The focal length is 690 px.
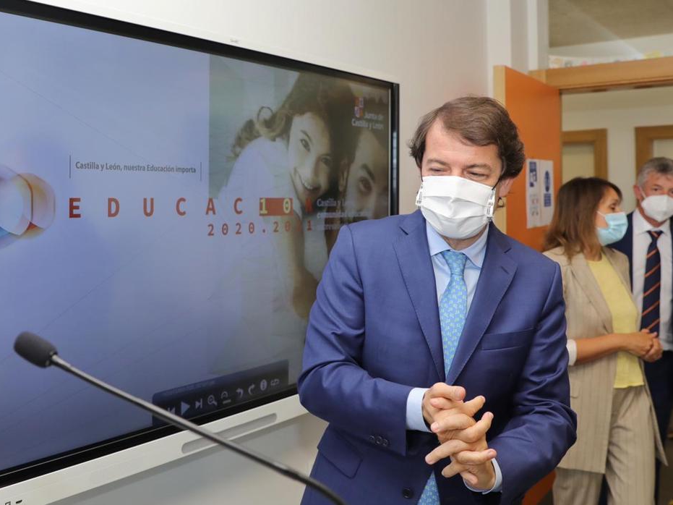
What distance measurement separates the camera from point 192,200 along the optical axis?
1.67 m

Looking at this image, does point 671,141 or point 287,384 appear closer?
point 287,384

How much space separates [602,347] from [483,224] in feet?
4.36

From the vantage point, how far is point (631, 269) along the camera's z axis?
9.85 feet

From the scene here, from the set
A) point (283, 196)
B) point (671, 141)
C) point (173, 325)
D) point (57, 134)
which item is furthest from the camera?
point (671, 141)

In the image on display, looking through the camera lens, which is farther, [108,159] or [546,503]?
[546,503]

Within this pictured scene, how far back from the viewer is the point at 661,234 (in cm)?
304

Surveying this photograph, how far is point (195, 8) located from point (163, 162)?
0.46 m

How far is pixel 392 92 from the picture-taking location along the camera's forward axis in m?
2.42

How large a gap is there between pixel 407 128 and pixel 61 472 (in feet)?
5.89

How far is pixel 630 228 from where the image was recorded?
3.06 m

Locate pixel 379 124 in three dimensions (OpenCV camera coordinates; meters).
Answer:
(0.14, -0.43, 2.35)

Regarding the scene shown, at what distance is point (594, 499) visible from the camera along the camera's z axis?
2.63 metres

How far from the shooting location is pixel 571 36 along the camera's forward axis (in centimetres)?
558

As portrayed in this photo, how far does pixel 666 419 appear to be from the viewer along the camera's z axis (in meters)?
3.07

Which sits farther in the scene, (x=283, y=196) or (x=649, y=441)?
(x=649, y=441)

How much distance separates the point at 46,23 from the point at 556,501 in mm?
2401

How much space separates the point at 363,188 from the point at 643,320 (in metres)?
1.42

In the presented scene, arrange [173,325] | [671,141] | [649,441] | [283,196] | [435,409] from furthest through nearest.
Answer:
1. [671,141]
2. [649,441]
3. [283,196]
4. [173,325]
5. [435,409]

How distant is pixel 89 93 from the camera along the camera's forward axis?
143cm

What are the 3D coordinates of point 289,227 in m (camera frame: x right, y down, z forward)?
(-0.14, -0.07, 2.00)

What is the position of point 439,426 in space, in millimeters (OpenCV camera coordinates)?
(166, 282, 1136)

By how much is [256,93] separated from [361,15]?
2.57 ft
